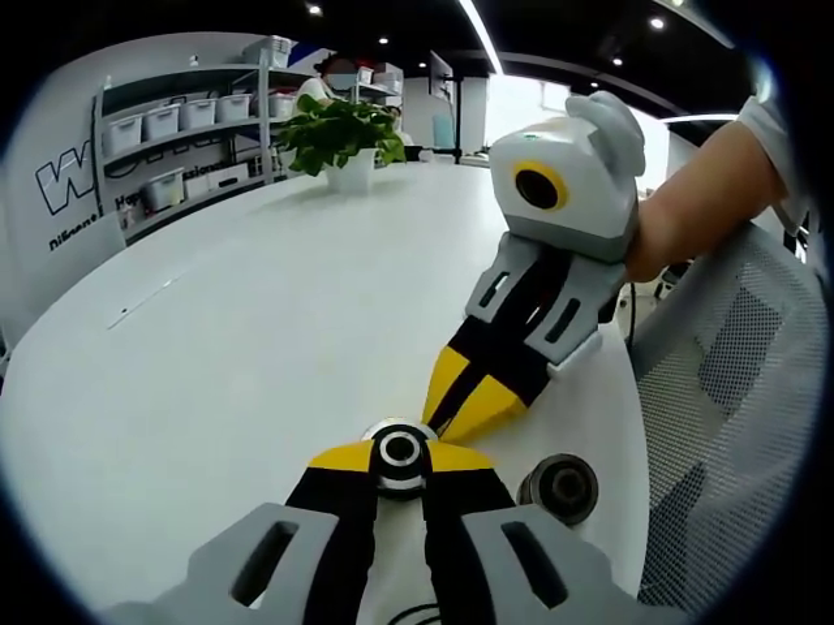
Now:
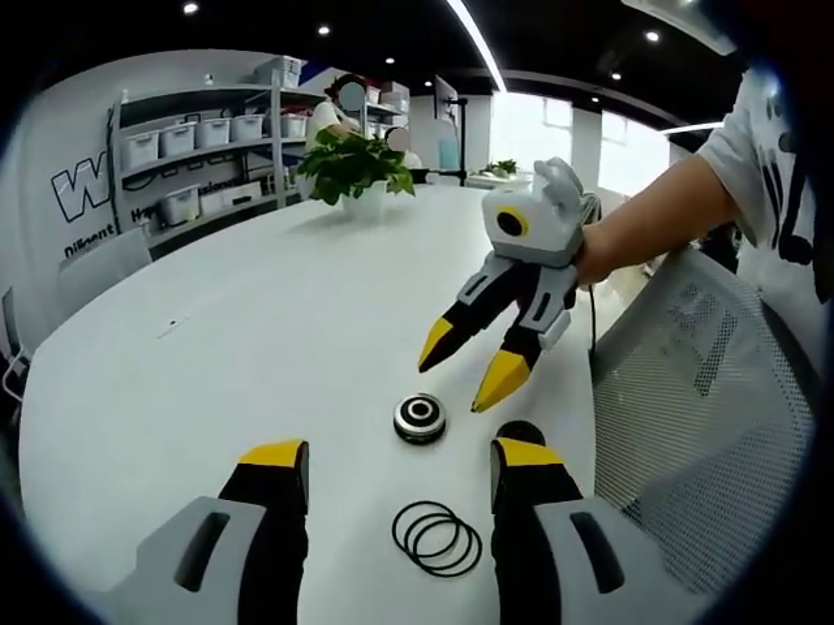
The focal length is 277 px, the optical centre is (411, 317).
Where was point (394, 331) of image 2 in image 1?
[375, 315]
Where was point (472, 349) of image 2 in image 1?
hidden
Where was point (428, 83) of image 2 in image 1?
[422, 65]
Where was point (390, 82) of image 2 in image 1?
[383, 63]
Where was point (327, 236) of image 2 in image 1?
[307, 208]
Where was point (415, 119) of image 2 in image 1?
[408, 99]
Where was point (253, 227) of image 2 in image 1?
[232, 204]
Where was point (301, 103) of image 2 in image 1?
[291, 84]
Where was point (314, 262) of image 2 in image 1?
[287, 235]
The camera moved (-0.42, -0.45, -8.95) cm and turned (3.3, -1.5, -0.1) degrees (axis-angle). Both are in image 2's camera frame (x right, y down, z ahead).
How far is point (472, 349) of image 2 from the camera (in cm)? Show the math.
In image 1: hidden, so can't triangulate
Estimated depth: about 30.6 cm
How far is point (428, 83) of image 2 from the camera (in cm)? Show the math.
In image 1: (422, 65)
Lens distortion: too large to triangulate
Estimated depth: about 378.9 cm
